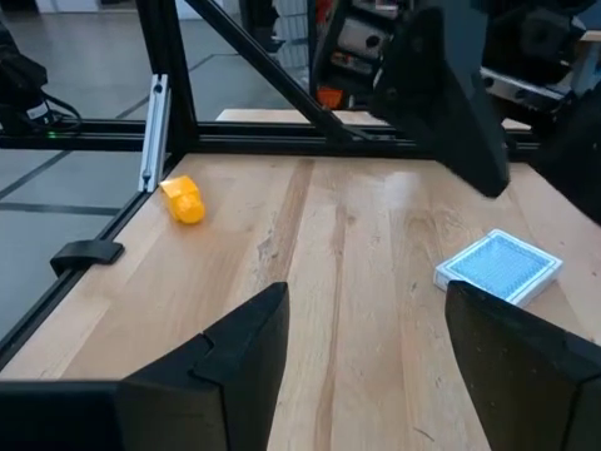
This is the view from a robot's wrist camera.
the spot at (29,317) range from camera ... 33.2 centimetres.
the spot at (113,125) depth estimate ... 61.6 centimetres.
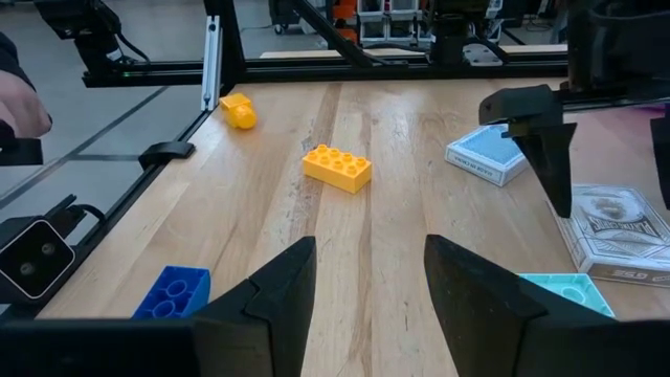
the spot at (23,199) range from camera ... 163.4 centimetres.
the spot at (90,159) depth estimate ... 191.1 centimetres.
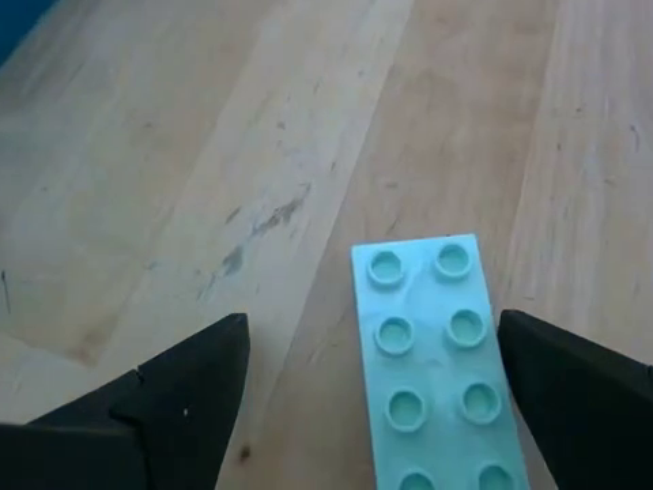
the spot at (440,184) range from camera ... 12.4 centimetres.
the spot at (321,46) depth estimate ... 14.5 centimetres.
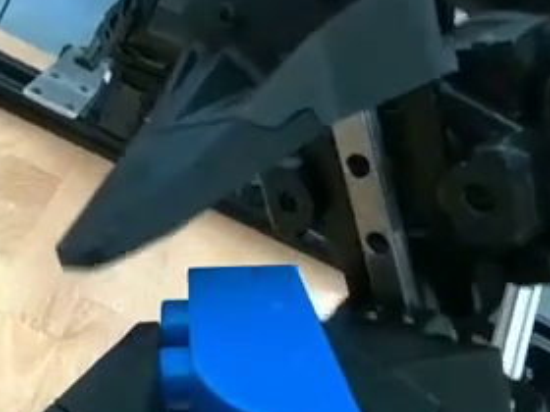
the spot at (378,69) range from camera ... 12.7 centimetres.
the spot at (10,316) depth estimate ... 32.2 centimetres.
